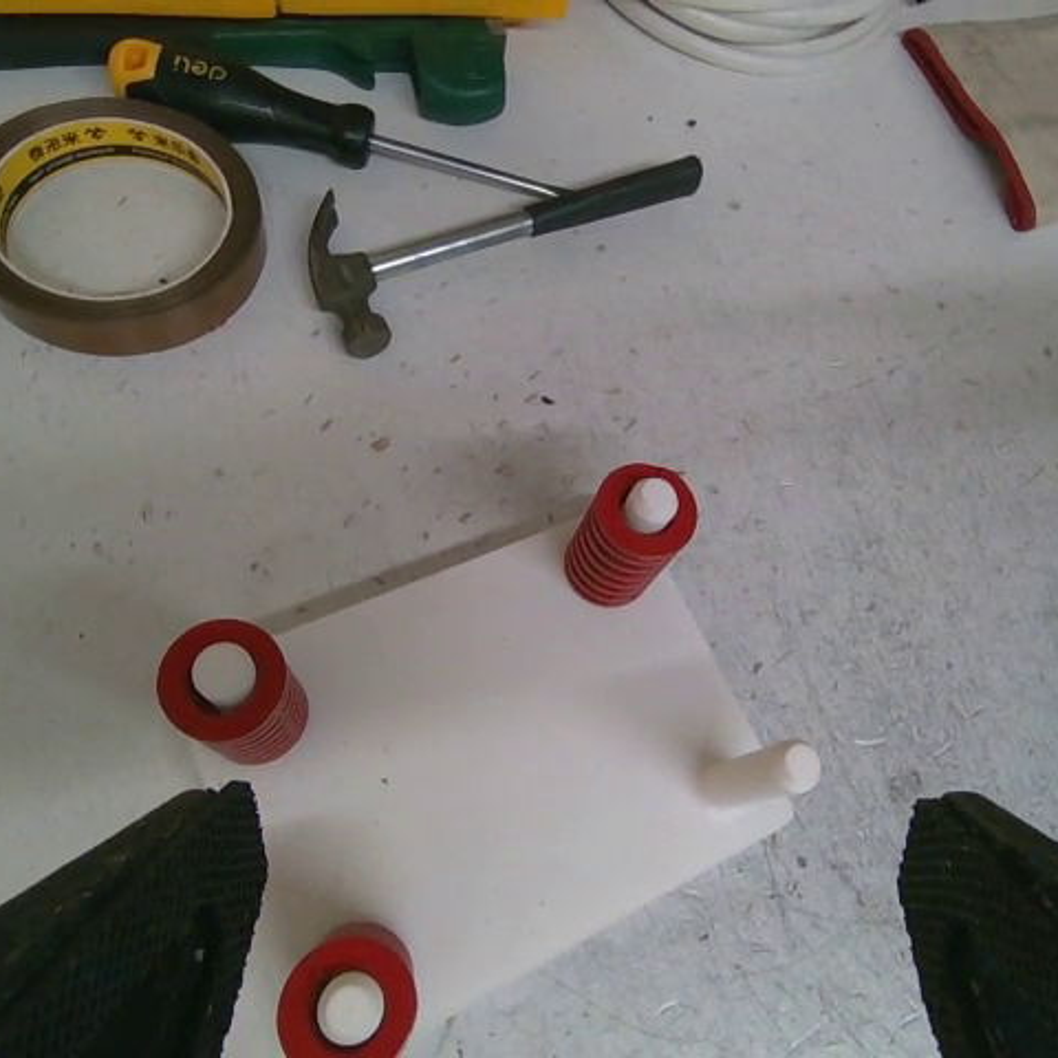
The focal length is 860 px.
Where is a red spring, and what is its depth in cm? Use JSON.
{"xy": [261, 728], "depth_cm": 20.7}
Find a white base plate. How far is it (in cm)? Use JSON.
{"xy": [481, 794], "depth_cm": 25.6}
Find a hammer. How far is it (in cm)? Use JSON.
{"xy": [344, 276], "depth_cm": 31.1}
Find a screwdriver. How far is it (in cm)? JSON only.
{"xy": [236, 100], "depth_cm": 32.1}
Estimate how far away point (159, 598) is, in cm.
27.0
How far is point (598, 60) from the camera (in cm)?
39.8
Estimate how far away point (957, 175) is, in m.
0.422
